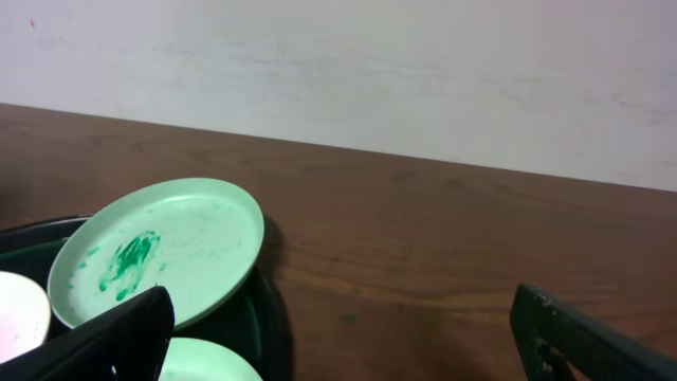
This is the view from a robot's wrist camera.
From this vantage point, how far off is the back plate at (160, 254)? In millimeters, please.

The camera is 327 mm from the back plate at (160, 254).

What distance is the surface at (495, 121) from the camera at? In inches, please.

That's 21.5 in.

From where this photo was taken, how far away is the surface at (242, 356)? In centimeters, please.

About 26.3 cm from the camera.

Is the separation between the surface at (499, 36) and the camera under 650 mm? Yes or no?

Yes

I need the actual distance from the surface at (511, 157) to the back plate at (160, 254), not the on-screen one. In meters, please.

Around 0.534 m.

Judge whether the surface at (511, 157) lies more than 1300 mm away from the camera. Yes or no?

No

